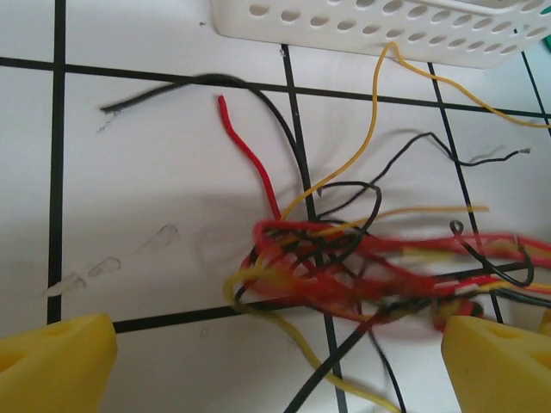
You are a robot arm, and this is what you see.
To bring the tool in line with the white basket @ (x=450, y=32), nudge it right.
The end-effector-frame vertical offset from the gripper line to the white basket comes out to 77 millimetres up.
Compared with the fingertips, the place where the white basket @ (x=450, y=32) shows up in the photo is higher.
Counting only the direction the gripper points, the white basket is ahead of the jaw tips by 131 millimetres.
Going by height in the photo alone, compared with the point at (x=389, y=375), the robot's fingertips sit higher.
